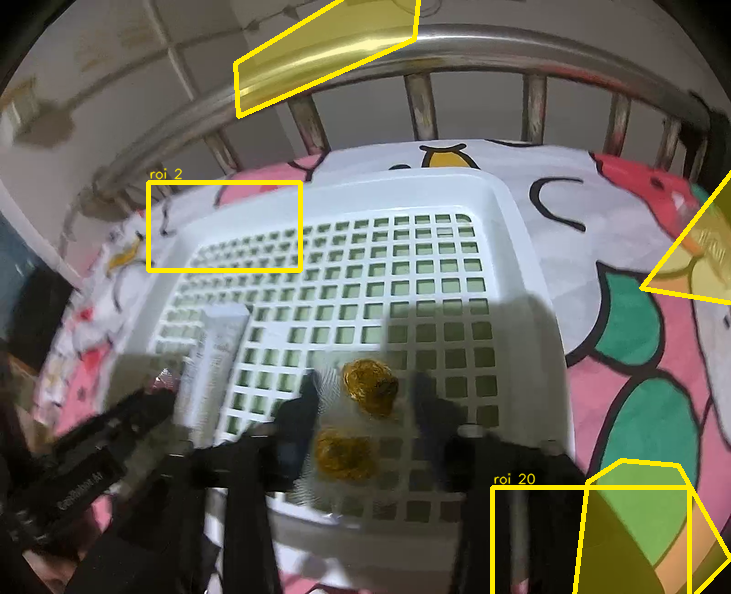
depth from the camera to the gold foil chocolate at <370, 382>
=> 126 millimetres
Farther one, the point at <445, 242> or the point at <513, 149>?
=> the point at <513, 149>
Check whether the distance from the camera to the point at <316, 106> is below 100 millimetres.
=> no
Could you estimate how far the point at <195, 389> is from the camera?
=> 152 millimetres
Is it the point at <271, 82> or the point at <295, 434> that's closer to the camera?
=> the point at <295, 434>
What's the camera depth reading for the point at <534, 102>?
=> 218 millimetres
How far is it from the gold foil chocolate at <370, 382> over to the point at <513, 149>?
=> 284 millimetres
